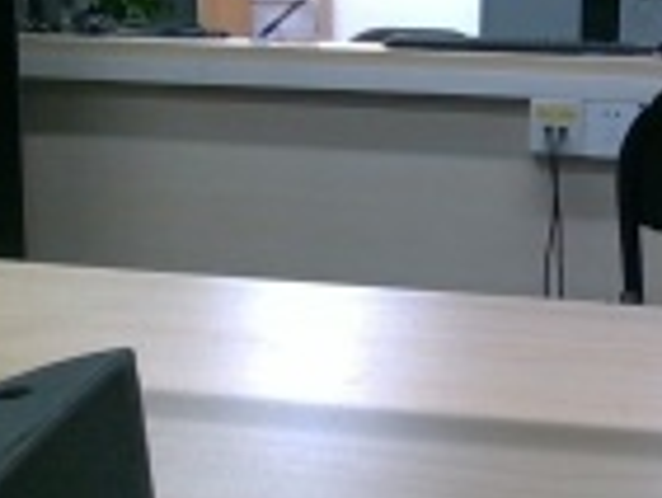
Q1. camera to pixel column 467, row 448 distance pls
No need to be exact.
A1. Close to 37 centimeters.

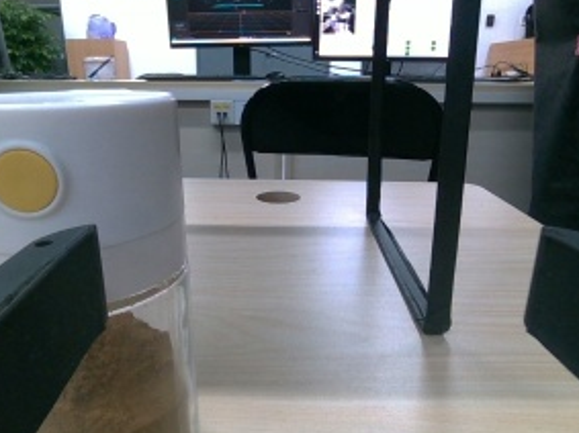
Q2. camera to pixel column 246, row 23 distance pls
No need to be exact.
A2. Close to 180 centimeters.

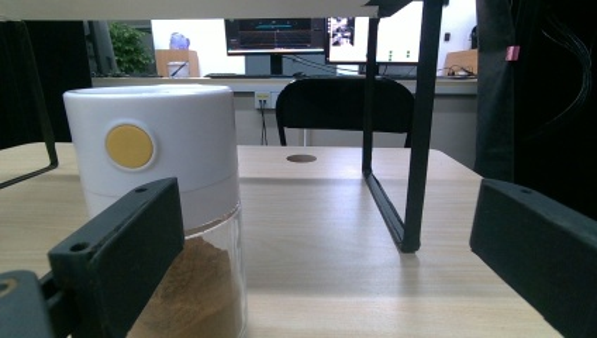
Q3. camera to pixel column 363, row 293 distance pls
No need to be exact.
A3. Close to 20 centimeters.

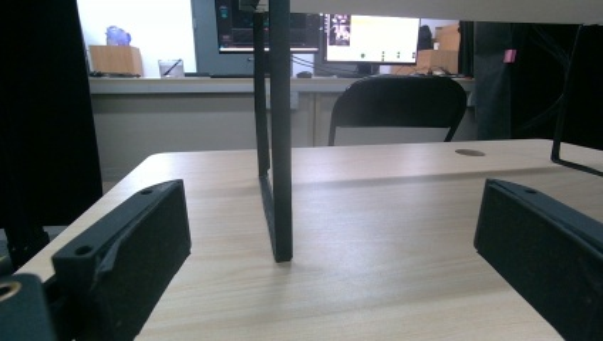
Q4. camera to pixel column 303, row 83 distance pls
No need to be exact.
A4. Close to 154 centimeters.

